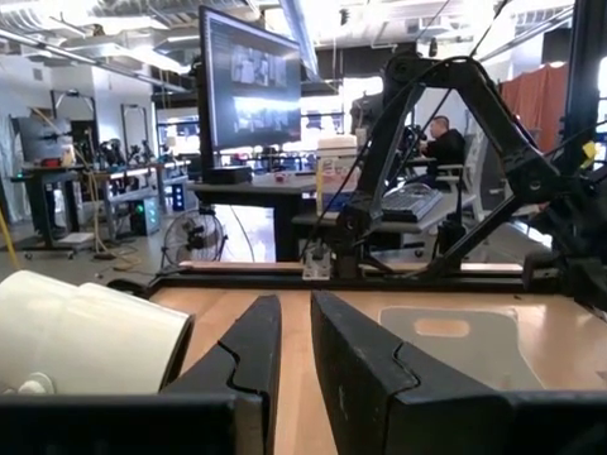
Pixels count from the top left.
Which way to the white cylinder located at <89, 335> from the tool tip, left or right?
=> left
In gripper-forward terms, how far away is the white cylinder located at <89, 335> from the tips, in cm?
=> 16.5 cm
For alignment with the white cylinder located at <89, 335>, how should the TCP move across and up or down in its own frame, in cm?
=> left by 13.4 cm / down by 12.3 cm
